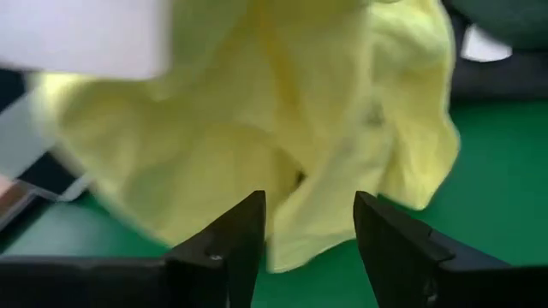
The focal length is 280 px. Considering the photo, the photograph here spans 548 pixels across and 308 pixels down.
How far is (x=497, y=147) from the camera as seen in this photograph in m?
0.26

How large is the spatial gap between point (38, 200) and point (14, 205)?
0.108ft

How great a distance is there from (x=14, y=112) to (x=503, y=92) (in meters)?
0.51

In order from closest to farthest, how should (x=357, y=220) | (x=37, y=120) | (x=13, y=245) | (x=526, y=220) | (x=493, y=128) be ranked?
(x=357, y=220)
(x=526, y=220)
(x=493, y=128)
(x=37, y=120)
(x=13, y=245)

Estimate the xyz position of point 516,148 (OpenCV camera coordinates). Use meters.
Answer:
(0.218, -0.008, 0.249)

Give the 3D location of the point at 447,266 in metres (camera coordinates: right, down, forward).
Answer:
(0.034, 0.022, 0.055)

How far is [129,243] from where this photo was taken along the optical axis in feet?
1.08

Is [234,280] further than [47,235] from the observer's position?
No

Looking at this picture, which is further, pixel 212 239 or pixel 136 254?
pixel 136 254

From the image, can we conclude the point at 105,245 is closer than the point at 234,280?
No

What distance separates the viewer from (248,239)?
7.7 centimetres

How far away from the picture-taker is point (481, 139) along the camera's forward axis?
266 millimetres

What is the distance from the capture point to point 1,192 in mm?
453

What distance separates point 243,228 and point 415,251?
0.04m

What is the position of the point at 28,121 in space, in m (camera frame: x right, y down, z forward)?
(-0.289, -0.041, 0.320)

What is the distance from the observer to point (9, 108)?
0.985 feet

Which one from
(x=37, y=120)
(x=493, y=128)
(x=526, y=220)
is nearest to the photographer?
(x=526, y=220)

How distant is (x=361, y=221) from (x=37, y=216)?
20.56 inches

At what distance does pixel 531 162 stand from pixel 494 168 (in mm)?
28

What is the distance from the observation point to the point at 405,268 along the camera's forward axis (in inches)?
2.69

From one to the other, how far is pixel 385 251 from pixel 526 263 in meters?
0.20

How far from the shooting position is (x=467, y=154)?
261 mm

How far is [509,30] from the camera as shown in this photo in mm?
242
